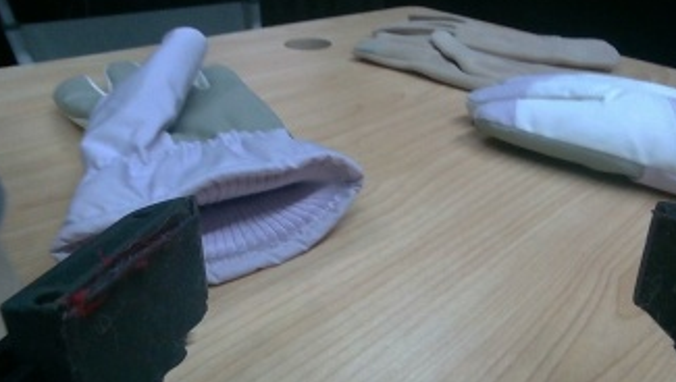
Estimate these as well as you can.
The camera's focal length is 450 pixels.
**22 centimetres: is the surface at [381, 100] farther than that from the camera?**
yes

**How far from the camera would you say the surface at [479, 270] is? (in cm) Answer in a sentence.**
The range from the camera to the surface at [479, 270] is 18.8 centimetres.

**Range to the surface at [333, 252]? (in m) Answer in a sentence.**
The surface at [333, 252] sits 0.201 metres from the camera.

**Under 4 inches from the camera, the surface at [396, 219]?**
no

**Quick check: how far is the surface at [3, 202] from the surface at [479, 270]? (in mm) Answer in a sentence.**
A string stretched from the surface at [3, 202] to the surface at [479, 270] would measure 160 millimetres.

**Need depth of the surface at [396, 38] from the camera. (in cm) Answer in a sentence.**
The surface at [396, 38] lies at roughly 45.5 centimetres from the camera.

